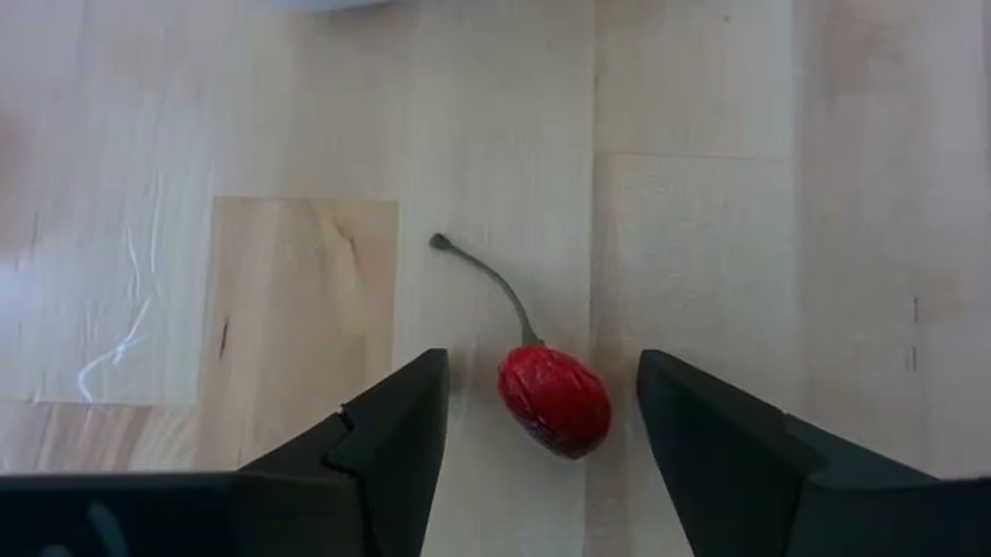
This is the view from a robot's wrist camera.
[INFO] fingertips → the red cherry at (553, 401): 1.5 cm
